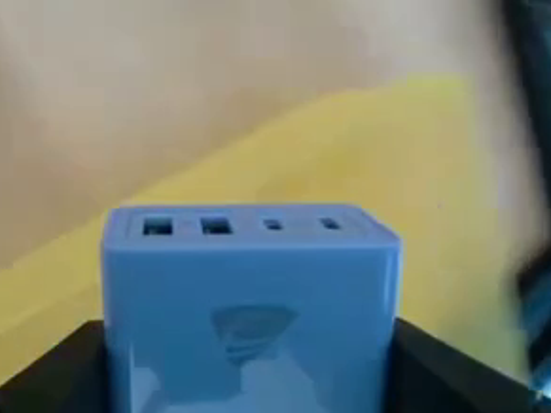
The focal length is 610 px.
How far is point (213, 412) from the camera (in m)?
0.093
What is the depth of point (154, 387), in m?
0.091
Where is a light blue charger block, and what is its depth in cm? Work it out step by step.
Position in the image: (248, 377)
Endpoints: (112, 380), (383, 380)
Size in pixels = 383 - 112 = 271 px
Physical size ≈ 4.1 cm
Depth = focal length * physical size / size in pixels = 610 * 4.1 / 271 = 9.2 cm
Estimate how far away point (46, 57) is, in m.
0.225
